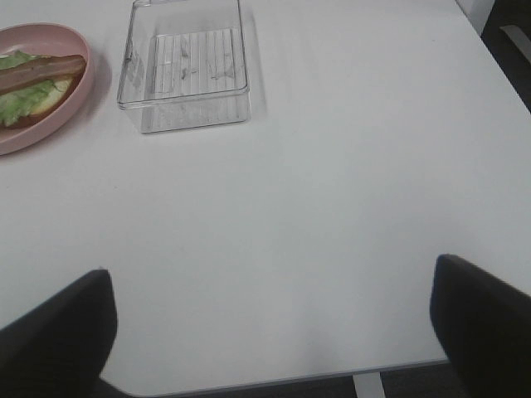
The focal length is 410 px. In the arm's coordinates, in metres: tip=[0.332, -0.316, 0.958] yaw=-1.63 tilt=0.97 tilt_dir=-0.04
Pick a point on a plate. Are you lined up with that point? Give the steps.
Plate: pixel (83, 83)
Where the gripper would land if lowered straight down: (264, 397)
Offset right in the picture ≈ -0.196 m
Offset up in the picture ≈ 0.308 m
Picture right, in the arm's axes = (cos(yaw), sin(yaw)) = (cos(-1.63), sin(-1.63)) = (-0.059, -0.998)
Picture up, in the arm's axes = (-sin(yaw), cos(yaw)) = (0.998, -0.059)
Move = offset right × picture right + offset up × picture up = -0.196 × (-0.059, -0.998) + 0.308 × (0.998, -0.059) = (0.319, 0.177) m
Target = tip + move = (0.332, -0.316) + (0.319, 0.177) = (0.651, -0.139) m
Distance to move = √(0.319² + 0.177²) = 0.365 m
Lined up (within 0.02 m)? 0.365 ≥ 0.02, so no
